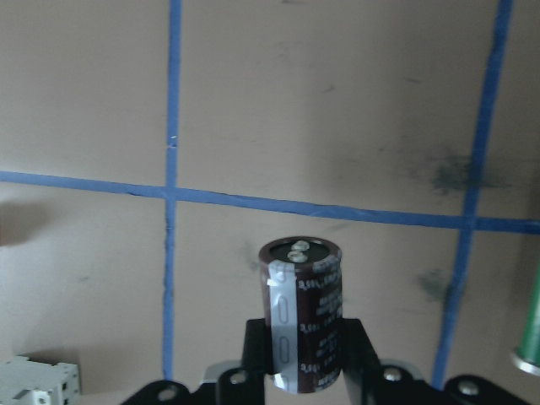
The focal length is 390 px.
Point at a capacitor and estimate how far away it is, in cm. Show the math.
Position in the image: (300, 266)
Edge pixels: (265, 315), (341, 313)
Span in pixels = sqrt((341 - 265)^2 + (315 - 313)^2) = 76 px
Real span ≈ 2.7 cm
Distance = focal length * real span / span in pixels = 390 * 2.7 / 76 = 13.9 cm
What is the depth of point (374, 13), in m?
0.282
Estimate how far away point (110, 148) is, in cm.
34.1
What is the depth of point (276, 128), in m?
0.311
